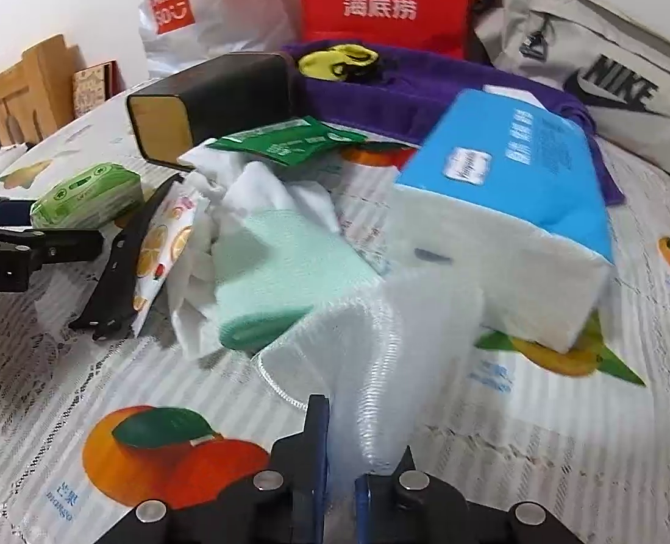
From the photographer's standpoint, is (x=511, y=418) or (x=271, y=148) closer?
(x=511, y=418)

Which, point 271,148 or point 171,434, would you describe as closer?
point 171,434

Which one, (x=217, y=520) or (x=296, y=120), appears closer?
(x=217, y=520)

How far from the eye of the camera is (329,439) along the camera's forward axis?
0.09 meters

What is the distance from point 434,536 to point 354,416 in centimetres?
4.2

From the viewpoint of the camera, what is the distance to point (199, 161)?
7.40 inches

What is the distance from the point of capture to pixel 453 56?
1.377ft

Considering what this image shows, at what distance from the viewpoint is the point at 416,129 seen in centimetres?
27.4

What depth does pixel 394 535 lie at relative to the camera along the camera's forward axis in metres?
0.06

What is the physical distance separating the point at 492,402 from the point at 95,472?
0.15 meters

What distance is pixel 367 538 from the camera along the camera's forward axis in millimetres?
62

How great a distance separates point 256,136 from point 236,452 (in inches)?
7.02

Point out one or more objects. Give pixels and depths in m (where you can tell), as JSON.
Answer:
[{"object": "mint towel", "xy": [285, 269], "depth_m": 0.154}, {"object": "white mesh cloth", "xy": [394, 336]}, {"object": "blue tissue box", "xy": [510, 190], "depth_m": 0.126}]

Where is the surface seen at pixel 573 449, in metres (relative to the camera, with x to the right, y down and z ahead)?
(0.090, 0.064, 0.108)

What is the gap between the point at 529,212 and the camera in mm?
118

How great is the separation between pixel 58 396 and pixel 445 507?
0.16 meters

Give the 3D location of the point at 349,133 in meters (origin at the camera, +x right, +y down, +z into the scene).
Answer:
(0.011, -0.110, 0.282)

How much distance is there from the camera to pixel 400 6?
0.40 meters
